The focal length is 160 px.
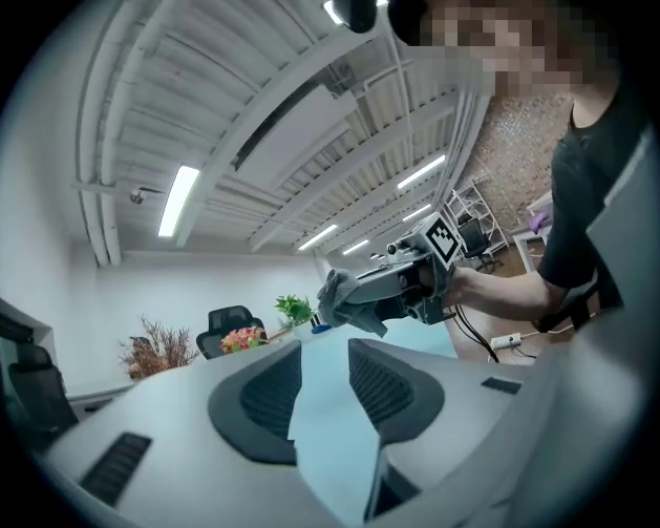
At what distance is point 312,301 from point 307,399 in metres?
4.42

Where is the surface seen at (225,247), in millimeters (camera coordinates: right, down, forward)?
(-2390, -375, 3222)

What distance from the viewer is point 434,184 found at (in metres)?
4.41

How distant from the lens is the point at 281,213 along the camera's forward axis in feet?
10.71

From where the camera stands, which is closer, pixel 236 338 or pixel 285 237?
pixel 236 338

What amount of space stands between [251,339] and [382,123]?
3370mm

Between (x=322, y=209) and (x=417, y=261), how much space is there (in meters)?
4.03

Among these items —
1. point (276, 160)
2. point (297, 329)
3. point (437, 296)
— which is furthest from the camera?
point (276, 160)

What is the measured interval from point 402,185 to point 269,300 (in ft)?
13.36

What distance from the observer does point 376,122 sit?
2.08m

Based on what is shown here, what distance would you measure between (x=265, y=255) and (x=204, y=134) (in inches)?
122.59

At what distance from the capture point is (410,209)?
5273mm

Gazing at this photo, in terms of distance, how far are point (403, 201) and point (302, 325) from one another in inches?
204.94

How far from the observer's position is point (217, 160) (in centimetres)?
150.1

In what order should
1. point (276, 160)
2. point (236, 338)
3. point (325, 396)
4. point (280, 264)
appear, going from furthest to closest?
point (280, 264)
point (276, 160)
point (236, 338)
point (325, 396)

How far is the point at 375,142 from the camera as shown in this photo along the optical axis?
234.6 centimetres

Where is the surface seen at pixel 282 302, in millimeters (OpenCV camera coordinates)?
(-283, 235, 921)

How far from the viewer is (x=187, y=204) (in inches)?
73.48

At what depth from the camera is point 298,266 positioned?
4862 millimetres

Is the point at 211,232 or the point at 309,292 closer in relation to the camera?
the point at 211,232

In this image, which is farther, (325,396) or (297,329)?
(297,329)

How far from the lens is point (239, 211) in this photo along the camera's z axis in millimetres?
2778

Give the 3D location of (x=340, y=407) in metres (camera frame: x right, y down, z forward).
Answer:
(0.019, 0.241, 0.215)
